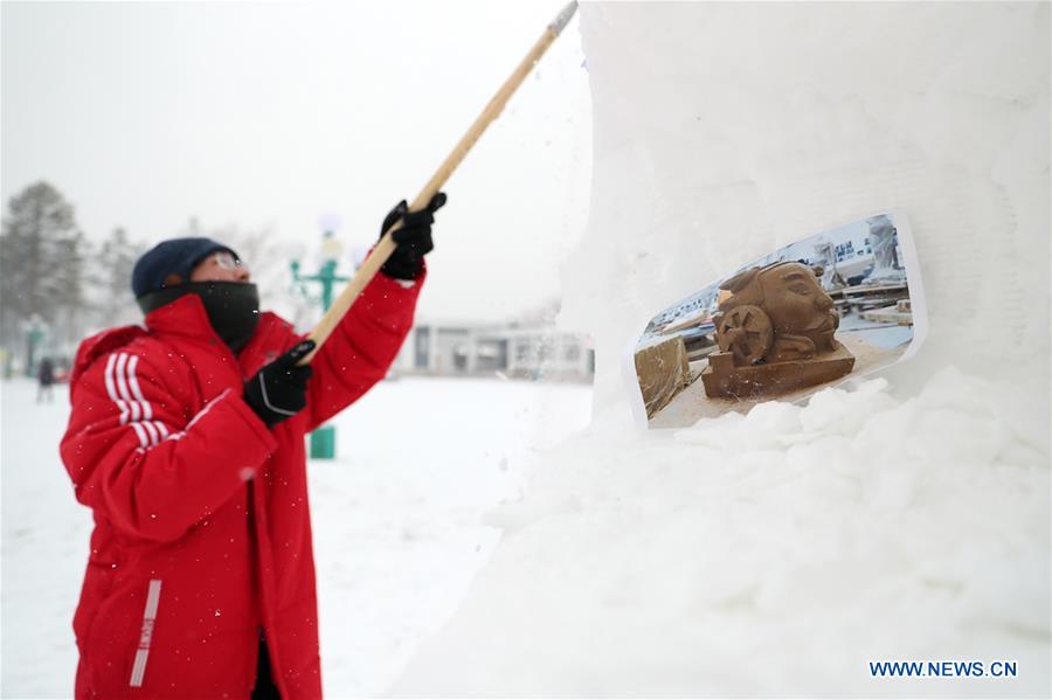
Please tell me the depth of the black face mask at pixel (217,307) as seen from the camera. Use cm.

156.5

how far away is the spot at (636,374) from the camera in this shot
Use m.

1.393

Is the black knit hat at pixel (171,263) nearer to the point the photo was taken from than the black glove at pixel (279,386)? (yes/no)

no

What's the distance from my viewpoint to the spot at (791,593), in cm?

91.8

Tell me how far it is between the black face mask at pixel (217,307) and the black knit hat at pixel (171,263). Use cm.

14.7

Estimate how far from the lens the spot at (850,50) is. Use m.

1.253

